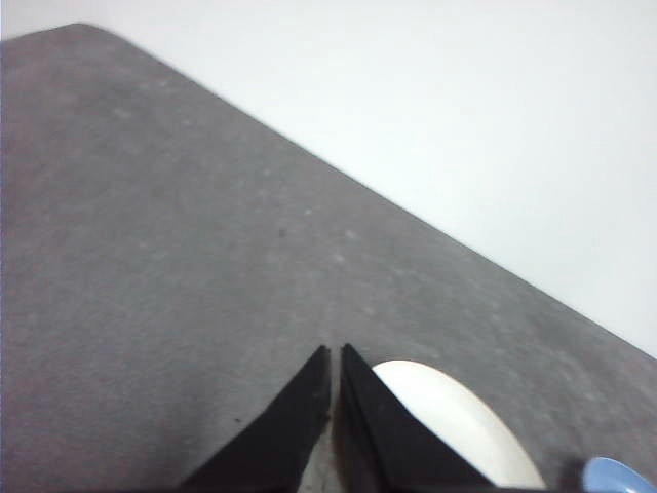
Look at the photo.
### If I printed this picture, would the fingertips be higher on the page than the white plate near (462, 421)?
yes

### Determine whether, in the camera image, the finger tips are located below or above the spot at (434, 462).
above

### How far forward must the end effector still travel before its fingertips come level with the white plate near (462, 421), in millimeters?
245 millimeters

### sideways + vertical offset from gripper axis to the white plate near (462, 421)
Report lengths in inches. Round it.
5 inches to the right / 9 inches down

